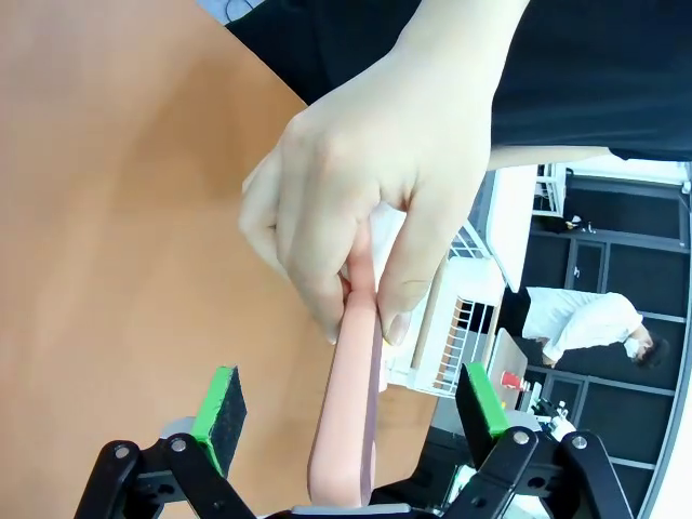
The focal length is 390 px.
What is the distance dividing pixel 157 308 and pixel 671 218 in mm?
5537

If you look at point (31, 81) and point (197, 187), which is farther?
point (197, 187)

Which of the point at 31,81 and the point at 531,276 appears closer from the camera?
the point at 31,81

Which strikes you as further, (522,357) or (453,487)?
(522,357)

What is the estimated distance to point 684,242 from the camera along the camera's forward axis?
3552mm

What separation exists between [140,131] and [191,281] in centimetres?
16.5

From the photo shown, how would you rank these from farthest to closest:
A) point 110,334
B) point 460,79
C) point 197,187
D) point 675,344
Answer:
point 675,344, point 197,187, point 110,334, point 460,79

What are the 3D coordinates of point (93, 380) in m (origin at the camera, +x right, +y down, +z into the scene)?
(-0.239, 0.109, 0.309)

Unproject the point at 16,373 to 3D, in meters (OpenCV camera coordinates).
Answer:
(-0.284, 0.093, 0.245)

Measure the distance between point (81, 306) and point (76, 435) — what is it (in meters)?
0.129

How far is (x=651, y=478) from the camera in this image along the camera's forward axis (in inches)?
117.42

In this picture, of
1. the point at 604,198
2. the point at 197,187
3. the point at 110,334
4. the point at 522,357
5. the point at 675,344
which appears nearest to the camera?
the point at 110,334

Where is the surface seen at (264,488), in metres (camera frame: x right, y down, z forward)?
(-0.120, 0.333, 0.515)

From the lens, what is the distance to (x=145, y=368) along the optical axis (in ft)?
1.169

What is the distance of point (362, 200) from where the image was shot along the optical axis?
0.167m

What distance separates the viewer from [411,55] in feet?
0.550

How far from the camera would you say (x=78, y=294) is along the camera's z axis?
295 mm

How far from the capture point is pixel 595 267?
14.072 ft

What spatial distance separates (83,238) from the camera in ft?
0.967

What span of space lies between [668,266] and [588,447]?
17.341ft

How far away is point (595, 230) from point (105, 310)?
5.387 m

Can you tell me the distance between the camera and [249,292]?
0.463 meters

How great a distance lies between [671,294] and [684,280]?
0.257 m
